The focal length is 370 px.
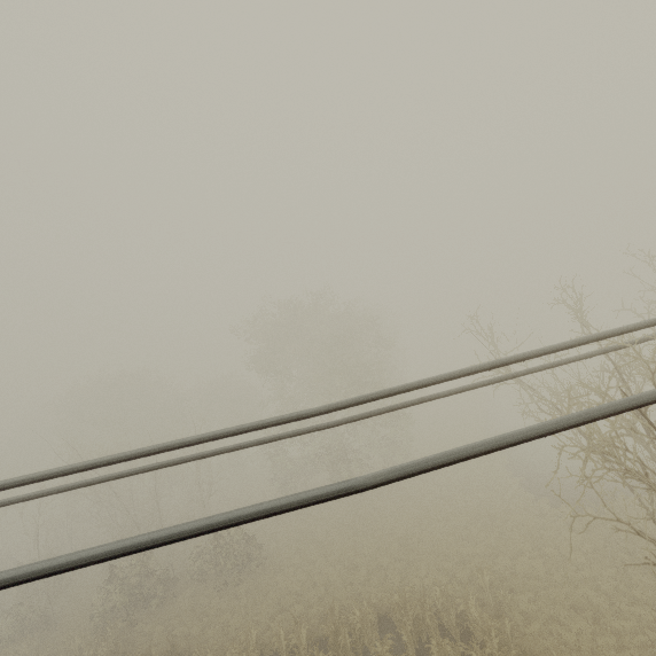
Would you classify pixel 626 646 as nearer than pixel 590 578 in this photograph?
Yes

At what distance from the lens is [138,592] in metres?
21.0

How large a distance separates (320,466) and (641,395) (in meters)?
31.7

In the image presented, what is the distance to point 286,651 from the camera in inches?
590

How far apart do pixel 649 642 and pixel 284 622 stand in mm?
14318

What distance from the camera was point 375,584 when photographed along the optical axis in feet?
60.6

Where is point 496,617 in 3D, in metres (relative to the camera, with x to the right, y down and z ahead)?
(6.77, 11.81, 14.70)

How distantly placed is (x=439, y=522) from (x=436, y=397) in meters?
21.6

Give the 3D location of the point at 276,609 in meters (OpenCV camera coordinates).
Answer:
(-2.65, 14.66, 18.65)

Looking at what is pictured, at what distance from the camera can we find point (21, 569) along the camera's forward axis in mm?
1573

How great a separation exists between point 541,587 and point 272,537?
18352 mm

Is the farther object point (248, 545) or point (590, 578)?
point (248, 545)

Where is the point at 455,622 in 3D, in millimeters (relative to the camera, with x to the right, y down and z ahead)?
(4963, 11553, 14141)

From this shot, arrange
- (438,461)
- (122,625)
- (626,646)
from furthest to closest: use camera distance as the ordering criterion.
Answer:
(122,625) → (626,646) → (438,461)

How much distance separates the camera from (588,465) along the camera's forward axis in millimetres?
25404

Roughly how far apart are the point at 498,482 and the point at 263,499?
22364mm

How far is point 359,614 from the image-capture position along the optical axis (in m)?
14.9

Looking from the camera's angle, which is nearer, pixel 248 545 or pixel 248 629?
pixel 248 629

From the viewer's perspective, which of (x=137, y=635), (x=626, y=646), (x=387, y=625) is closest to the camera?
(x=626, y=646)

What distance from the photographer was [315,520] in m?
28.3
